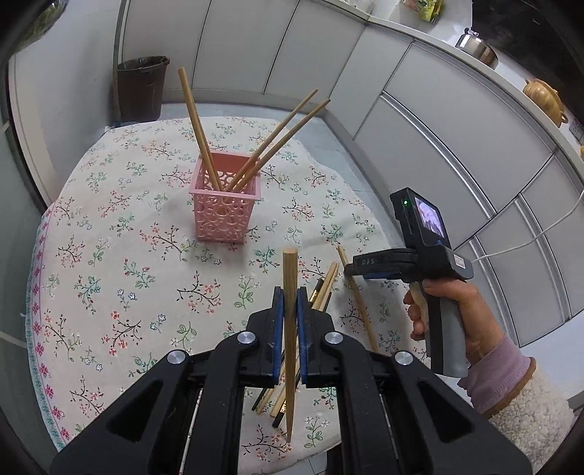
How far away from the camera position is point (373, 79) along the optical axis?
857mm

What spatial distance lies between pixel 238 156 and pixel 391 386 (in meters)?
0.28

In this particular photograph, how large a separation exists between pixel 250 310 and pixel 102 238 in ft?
0.79

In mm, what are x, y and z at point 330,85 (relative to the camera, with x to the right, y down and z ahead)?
(236, -936, 1128)

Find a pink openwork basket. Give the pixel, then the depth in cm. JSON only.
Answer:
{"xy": [226, 215], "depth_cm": 25.9}

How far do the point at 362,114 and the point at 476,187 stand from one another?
2.259 ft

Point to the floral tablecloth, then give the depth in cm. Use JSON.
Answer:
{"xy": [109, 256], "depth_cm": 23.0}

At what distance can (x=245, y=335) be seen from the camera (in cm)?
7.3

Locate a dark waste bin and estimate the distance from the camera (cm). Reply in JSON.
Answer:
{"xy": [142, 88], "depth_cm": 60.6}

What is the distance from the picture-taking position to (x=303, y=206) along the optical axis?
15.75 inches

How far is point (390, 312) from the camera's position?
0.33 meters

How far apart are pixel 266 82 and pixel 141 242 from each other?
115.9 cm

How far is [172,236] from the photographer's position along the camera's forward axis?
285 mm

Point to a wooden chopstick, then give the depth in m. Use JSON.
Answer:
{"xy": [290, 340], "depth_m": 0.120}

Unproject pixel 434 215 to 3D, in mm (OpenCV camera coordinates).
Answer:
(183, -30, 248)

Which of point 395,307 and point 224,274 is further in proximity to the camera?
point 395,307

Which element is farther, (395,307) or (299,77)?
(299,77)

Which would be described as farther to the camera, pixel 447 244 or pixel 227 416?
pixel 447 244

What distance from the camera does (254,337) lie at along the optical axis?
72 millimetres

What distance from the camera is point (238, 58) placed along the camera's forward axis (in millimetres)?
844

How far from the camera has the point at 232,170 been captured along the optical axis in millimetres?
279
